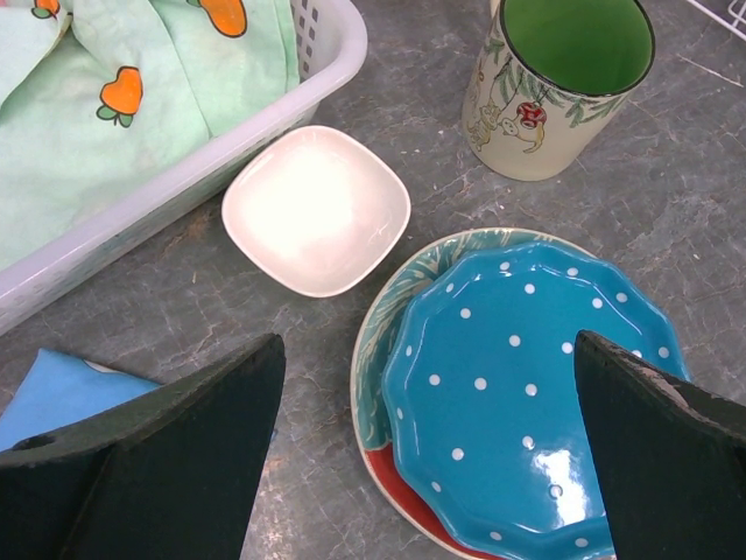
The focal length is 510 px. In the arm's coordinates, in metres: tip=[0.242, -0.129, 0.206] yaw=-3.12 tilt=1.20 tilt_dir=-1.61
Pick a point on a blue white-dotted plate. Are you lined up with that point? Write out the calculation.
Blue white-dotted plate: pixel (492, 449)
Where the gripper would land if it went straight down: (387, 394)
Offset right in the image ≈ 0.065 m
Offset up in the image ≈ -0.032 m
Image right, in the arm's axes = (cos(yaw), sin(yaw)) = (cos(-3.12), sin(-3.12)) = (-1.000, -0.022)
Image up, in the arm's axes = (-sin(yaw), cos(yaw)) = (0.022, -1.000)
Move = offset right × image right + offset up × image up = 0.065 × (-1.000, -0.022) + (-0.032) × (0.022, -1.000) = (-0.066, 0.031) m
Goal = tip + move = (0.242, -0.129) + (-0.066, 0.031) = (0.176, -0.098) m
Length of the move = √((-0.066)² + 0.031²) = 0.073 m
Lined up (within 0.02 m)? 0.073 ≥ 0.02, so no
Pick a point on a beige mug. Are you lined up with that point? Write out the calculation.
Beige mug: pixel (568, 53)
Where the gripper would land if it went straight down: (387, 394)
Offset right in the image ≈ 0.125 m
Offset up in the image ≈ 0.243 m
Image right, in the arm's axes = (cos(yaw), sin(yaw)) = (cos(-3.12), sin(-3.12)) = (-1.000, -0.022)
Image up, in the arm's axes = (-sin(yaw), cos(yaw)) = (0.022, -1.000)
Move = offset right × image right + offset up × image up = 0.125 × (-1.000, -0.022) + 0.243 × (0.022, -1.000) = (-0.120, -0.246) m
Goal = tip + move = (0.242, -0.129) + (-0.120, -0.246) = (0.122, -0.375) m
Length of the move = √((-0.120)² + (-0.246)²) = 0.274 m
Lined up (within 0.02 m)? 0.274 ≥ 0.02, so no
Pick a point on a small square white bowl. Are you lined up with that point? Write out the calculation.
Small square white bowl: pixel (317, 204)
Where the gripper would land if it went straight down: (387, 394)
Offset right in the image ≈ -0.049 m
Offset up in the image ≈ 0.126 m
Image right, in the arm's axes = (cos(yaw), sin(yaw)) = (cos(-3.12), sin(-3.12)) = (-1.000, -0.022)
Image up, in the arm's axes = (-sin(yaw), cos(yaw)) = (0.022, -1.000)
Move = offset right × image right + offset up × image up = -0.049 × (-1.000, -0.022) + 0.126 × (0.022, -1.000) = (0.052, -0.125) m
Goal = tip + move = (0.242, -0.129) + (0.052, -0.125) = (0.294, -0.254) m
Length of the move = √(0.052² + (-0.125)²) = 0.135 m
Lined up (within 0.02 m)? 0.135 ≥ 0.02, so no
